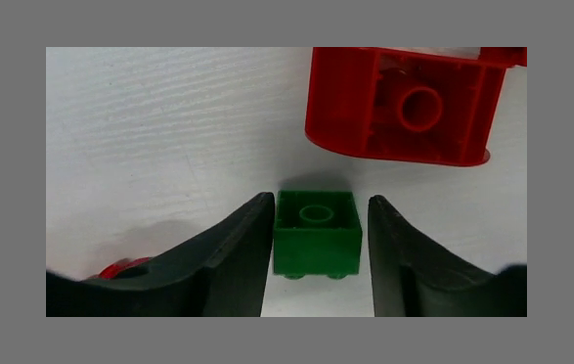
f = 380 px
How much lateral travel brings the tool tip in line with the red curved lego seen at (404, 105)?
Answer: 27 mm right
